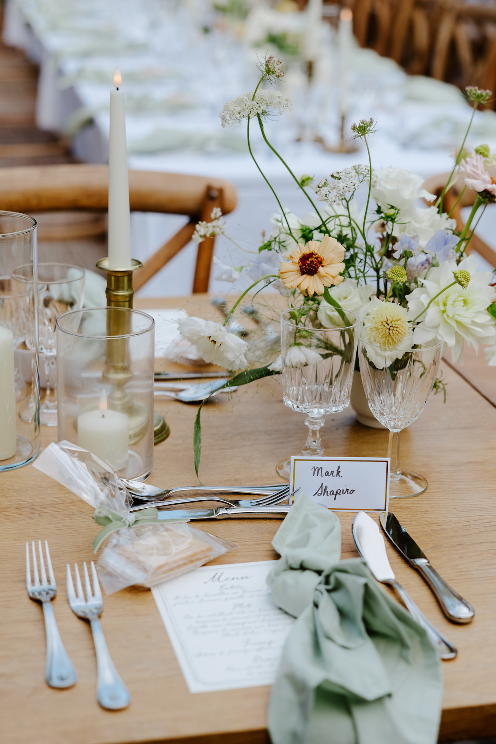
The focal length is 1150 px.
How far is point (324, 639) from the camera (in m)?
0.930
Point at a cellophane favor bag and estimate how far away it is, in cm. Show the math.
Position in the image: (126, 527)
Edge pixels: (43, 451), (186, 572)
Span in pixels = √((186 − 43)² + (572 − 451)²) = 187 px
Actual span ≈ 17.0 cm
Distance from the camera = focal length × actual span ÷ span in pixels = 1150 × 17.0 ÷ 187 = 104.5 cm
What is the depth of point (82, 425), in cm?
113.9
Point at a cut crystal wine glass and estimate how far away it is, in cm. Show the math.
Position in the image: (316, 372)
Edge pixels: (287, 477), (336, 312)
Span in pixels = √((336 − 287)² + (477 − 312)²) = 172 px
Actual span ≈ 17.3 cm
Distance from the camera = focal length × actual span ÷ span in pixels = 1150 × 17.3 ÷ 172 = 115.7 cm
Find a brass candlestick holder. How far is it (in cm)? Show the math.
Position in the image: (120, 355)
Edge pixels: (106, 258), (138, 439)
Span in pixels = √((138 − 106)² + (439 − 258)²) = 184 px
Actual span ≈ 18.5 cm
Distance from the camera = focal length × actual span ÷ span in pixels = 1150 × 18.5 ÷ 184 = 115.6 cm
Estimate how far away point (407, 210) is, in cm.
120.8
